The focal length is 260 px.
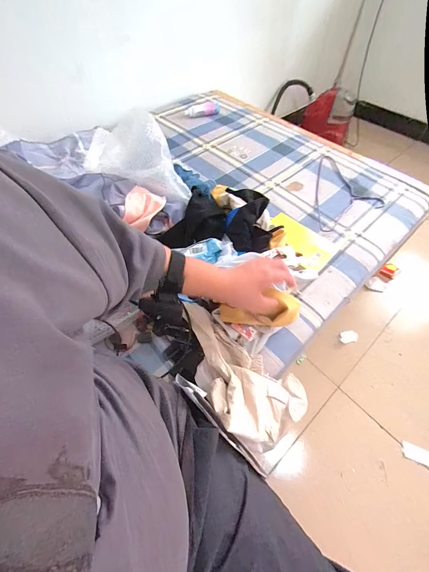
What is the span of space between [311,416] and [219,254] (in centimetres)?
73.1

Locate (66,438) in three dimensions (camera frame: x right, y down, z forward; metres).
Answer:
(-0.083, 0.086, 0.145)

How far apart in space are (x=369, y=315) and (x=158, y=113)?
1342 mm

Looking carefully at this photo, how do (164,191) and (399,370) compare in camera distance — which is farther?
(399,370)

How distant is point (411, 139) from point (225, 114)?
178.3 cm

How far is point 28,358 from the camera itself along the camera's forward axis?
0.445ft

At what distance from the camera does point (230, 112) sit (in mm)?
1220

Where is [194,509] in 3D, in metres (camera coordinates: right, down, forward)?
(-0.023, 0.261, 0.301)

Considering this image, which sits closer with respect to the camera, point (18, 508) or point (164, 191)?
point (18, 508)

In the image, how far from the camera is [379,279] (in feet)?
3.972

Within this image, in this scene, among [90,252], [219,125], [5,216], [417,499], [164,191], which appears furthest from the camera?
[219,125]

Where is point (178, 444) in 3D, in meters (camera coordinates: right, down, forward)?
(-0.047, 0.208, 0.339)

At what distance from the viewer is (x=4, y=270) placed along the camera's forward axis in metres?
0.143

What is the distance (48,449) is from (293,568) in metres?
0.367

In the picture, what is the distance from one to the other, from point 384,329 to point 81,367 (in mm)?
1262

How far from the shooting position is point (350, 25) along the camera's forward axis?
5.106ft

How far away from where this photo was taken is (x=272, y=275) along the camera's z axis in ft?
1.367

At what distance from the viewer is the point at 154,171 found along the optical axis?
26.21 inches

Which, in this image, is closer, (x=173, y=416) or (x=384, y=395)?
(x=173, y=416)

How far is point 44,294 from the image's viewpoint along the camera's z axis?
0.160 metres

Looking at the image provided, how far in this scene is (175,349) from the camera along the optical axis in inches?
22.23

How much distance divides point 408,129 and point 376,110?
30.4cm

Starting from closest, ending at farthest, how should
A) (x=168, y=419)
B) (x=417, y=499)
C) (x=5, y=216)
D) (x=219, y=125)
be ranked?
1. (x=5, y=216)
2. (x=168, y=419)
3. (x=417, y=499)
4. (x=219, y=125)
